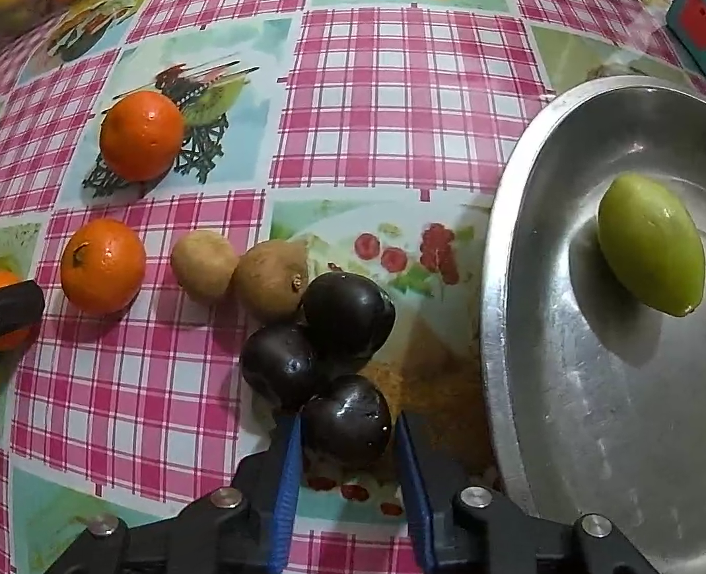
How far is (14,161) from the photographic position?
18.3 centimetres

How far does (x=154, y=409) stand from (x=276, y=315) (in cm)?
6.2

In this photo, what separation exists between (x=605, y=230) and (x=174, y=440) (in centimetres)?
17.1

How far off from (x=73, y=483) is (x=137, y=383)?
0.057m

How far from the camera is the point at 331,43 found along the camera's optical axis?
0.587ft

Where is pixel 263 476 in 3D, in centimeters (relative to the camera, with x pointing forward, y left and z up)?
(8.3, 2.0, -4.3)

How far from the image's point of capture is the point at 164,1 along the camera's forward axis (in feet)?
0.694

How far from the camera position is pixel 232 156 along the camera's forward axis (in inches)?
6.37

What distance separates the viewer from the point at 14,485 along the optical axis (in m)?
0.123

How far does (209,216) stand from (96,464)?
111 millimetres

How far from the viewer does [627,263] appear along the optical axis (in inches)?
4.59

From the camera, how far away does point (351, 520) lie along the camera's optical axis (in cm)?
11.7

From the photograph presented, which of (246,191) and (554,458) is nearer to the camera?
(554,458)

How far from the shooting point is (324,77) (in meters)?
0.171

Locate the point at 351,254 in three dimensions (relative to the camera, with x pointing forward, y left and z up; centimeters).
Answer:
(14.5, 0.1, 1.2)

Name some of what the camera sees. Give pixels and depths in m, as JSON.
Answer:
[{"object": "checked tablecloth", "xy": [379, 82], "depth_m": 0.167}, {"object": "steel plate", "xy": [545, 392], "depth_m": 0.121}]

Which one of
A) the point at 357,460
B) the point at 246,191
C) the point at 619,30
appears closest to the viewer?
the point at 357,460

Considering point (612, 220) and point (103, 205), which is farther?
point (103, 205)
